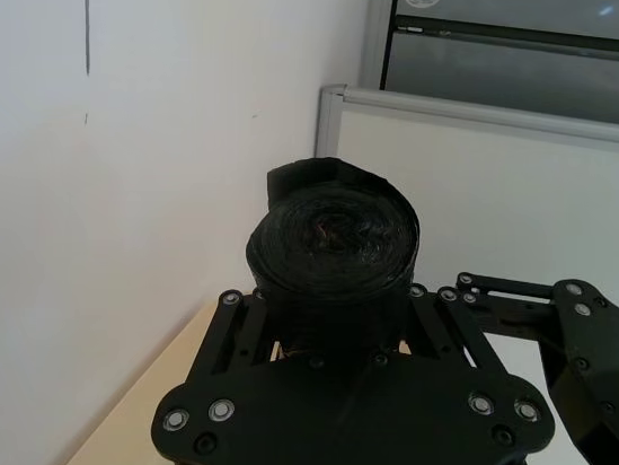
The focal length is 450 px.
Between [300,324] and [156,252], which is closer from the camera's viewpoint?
[300,324]

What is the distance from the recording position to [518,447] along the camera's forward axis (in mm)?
99

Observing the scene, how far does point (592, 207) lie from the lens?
2.244 ft

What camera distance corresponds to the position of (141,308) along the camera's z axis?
333 mm

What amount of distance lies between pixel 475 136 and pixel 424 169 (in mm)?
93

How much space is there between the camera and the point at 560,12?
878mm

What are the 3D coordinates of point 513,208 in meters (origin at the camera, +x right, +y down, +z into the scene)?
(0.332, -0.039, 0.708)

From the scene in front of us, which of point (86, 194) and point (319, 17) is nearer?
point (86, 194)

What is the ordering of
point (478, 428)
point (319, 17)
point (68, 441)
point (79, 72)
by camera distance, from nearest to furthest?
point (478, 428), point (79, 72), point (68, 441), point (319, 17)

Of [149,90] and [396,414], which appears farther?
[149,90]

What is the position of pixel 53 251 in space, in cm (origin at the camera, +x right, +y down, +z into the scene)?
(-13.1, 0.9, 23.2)

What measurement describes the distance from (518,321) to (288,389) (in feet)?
0.306

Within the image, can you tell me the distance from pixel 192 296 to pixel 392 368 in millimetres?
326

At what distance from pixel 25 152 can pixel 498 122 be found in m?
0.632

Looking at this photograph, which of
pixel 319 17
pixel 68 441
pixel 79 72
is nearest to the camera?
pixel 79 72

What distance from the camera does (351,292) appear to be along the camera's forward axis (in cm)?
12.0

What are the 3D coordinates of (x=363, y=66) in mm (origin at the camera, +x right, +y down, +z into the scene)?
(117, -359, 940)

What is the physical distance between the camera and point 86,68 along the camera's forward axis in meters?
0.215

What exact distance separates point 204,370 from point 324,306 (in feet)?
0.141

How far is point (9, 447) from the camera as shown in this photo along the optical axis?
9.37 inches

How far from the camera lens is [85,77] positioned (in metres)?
0.216

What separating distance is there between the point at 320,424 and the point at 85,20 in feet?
0.673

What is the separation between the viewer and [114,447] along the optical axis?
11.89 inches
